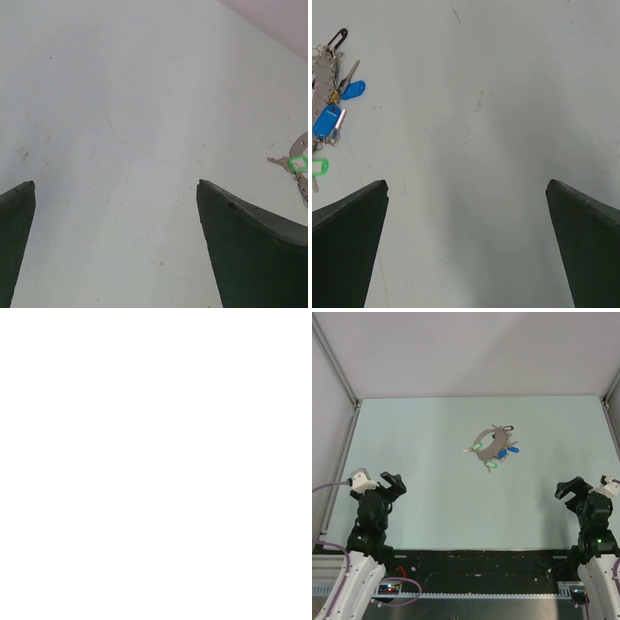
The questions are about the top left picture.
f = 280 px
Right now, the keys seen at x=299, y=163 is 39 cm from the gripper tips.
